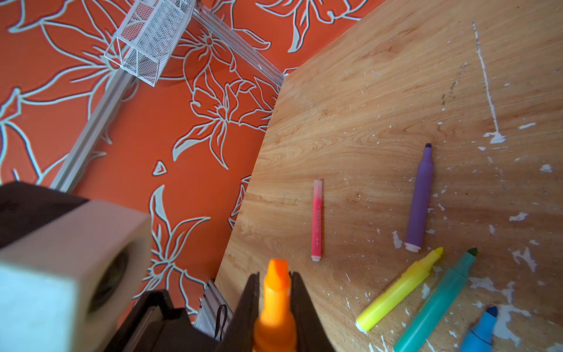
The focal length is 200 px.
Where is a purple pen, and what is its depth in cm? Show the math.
Location: (420, 198)
Edge pixels: (412, 252), (430, 144)
Apparent size = √((430 − 412)² + (252 − 144)²) = 109 px
True size ≈ 12.4 cm
Depth = focal length × true size ÷ apparent size = 200 × 12.4 ÷ 109 = 22.8 cm
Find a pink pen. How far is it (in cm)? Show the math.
Location: (317, 220)
Edge pixels: (316, 261), (318, 179)
Apparent size = √((318 − 316)² + (261 − 179)²) = 82 px
True size ≈ 13.6 cm
Depth = focal length × true size ÷ apparent size = 200 × 13.6 ÷ 82 = 33.2 cm
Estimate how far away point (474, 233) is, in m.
0.188
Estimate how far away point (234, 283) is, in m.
0.492
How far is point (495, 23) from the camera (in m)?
0.242
